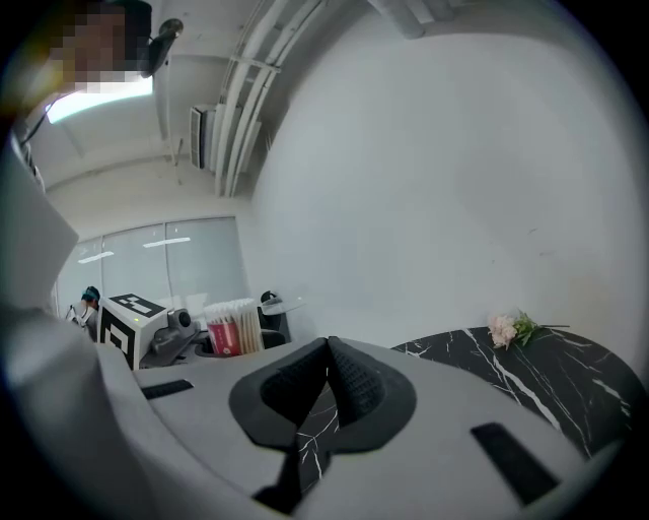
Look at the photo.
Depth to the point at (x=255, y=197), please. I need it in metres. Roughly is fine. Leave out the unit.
2.2
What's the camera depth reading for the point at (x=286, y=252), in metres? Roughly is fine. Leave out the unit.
1.5
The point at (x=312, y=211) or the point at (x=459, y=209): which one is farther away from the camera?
point at (x=312, y=211)
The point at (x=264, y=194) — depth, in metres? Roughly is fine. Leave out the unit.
1.8
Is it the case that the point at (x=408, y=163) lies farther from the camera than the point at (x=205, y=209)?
Nope.
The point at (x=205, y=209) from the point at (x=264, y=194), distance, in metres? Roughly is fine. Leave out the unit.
1.1
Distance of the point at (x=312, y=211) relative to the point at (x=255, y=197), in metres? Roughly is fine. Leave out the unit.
1.6
